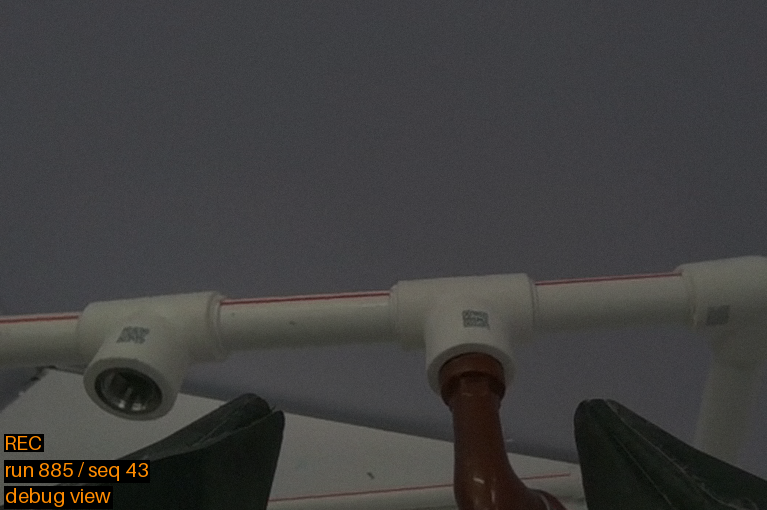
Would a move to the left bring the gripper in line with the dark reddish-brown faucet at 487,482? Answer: No
